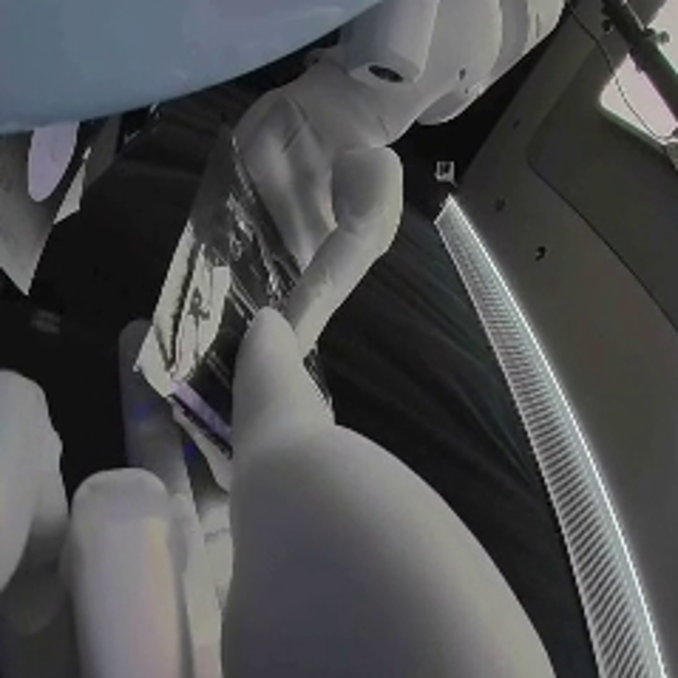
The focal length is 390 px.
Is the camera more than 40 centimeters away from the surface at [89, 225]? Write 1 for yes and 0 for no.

1

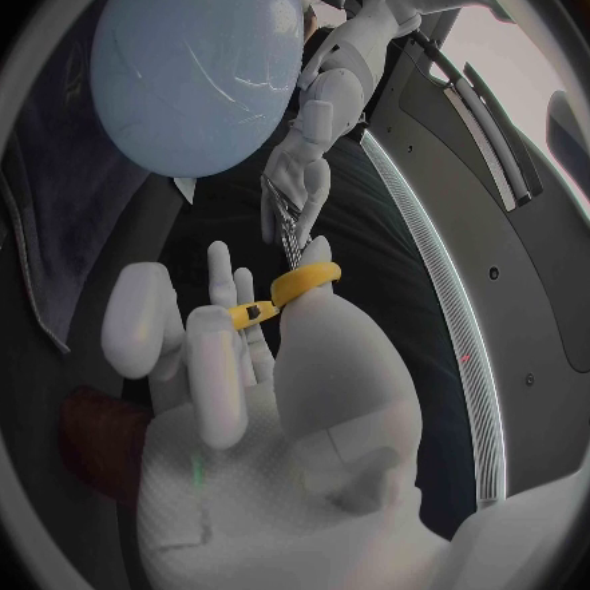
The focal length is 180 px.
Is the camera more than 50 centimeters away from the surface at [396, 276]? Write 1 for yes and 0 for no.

1

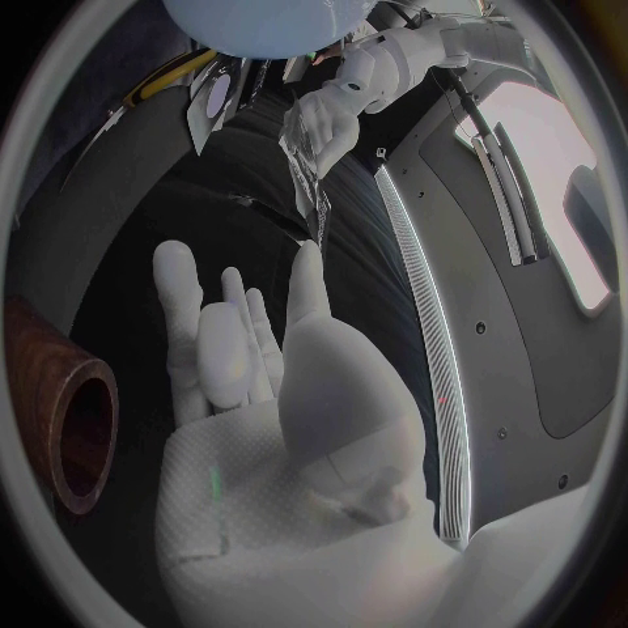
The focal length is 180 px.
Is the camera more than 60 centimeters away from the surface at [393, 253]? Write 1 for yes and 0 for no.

1

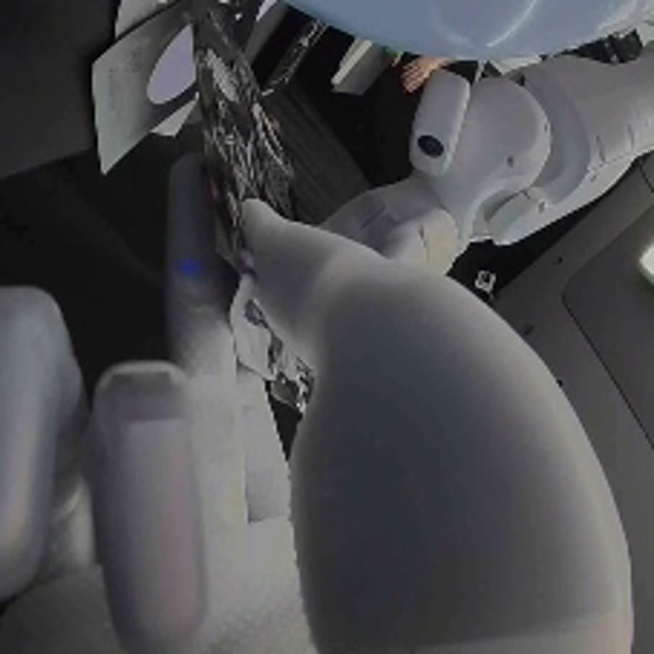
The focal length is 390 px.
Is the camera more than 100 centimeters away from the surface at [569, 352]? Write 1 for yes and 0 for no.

1

